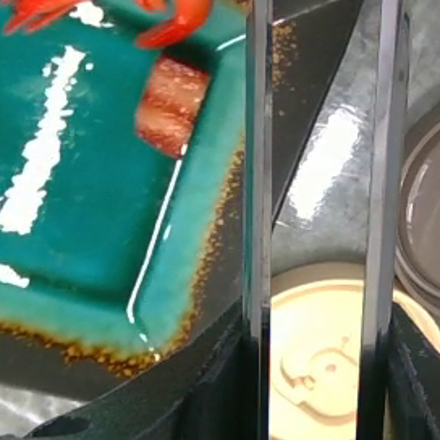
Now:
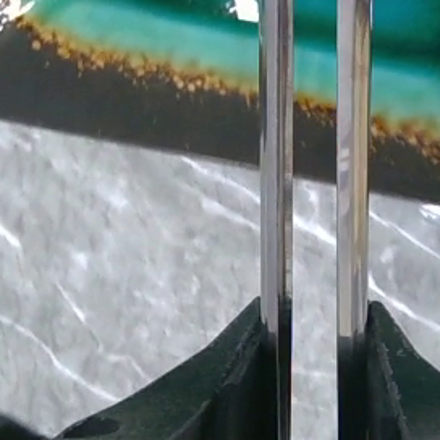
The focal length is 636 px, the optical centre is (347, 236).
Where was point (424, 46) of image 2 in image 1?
[113, 293]
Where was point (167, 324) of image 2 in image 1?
out of view
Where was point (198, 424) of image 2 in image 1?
on the gripper
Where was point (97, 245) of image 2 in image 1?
out of view
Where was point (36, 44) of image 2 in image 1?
out of view
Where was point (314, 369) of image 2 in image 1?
out of view
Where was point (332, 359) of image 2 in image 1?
out of view
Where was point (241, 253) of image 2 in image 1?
out of view
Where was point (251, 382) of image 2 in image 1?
on the gripper
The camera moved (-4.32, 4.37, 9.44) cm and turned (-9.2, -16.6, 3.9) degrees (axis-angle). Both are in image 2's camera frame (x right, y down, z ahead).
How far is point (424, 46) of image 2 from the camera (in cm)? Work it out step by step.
In image 1: (113, 293)
Lens distortion: small
Corrected for the turn = (113, 293) rotated by (9.2, 16.6, -3.9) degrees = (308, 198)
Parallax in y = 198 − 46 = 152 px
Pixels from centre = 198 − 236 = -38 px
Depth = (focal length × move down − pixels from centre × move ahead) ÷ parallax = (636 × 4.37 − (-38) × 9.44) ÷ 152 = (2779.32 − (-358.72)) ÷ 152 = 3138.04 ÷ 152 = 20.6 cm
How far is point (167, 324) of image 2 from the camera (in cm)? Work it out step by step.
In image 1: out of view, so can't triangulate
Depth ≈ 28.7 cm
